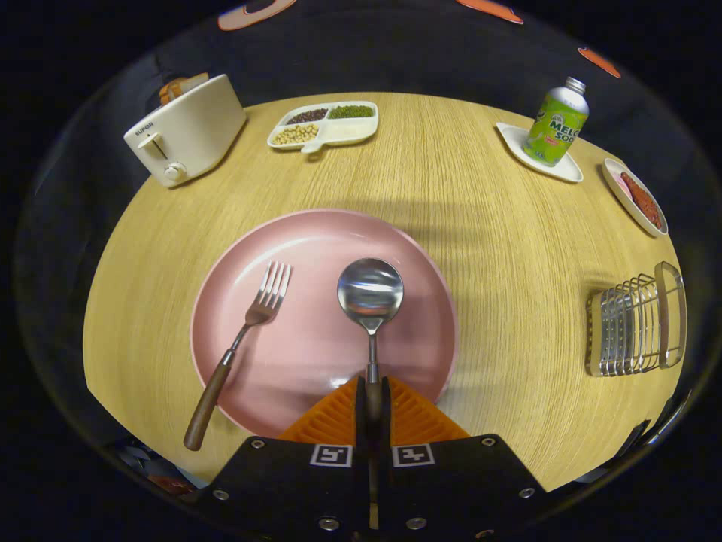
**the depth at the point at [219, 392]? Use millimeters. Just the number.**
138

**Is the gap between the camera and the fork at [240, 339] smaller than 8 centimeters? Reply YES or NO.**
NO

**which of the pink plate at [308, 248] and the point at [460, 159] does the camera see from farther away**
point at [460, 159]

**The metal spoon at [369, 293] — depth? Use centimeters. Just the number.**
15.8

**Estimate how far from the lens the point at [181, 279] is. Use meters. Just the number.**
0.225

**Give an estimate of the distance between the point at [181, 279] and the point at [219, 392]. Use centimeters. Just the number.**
16.0

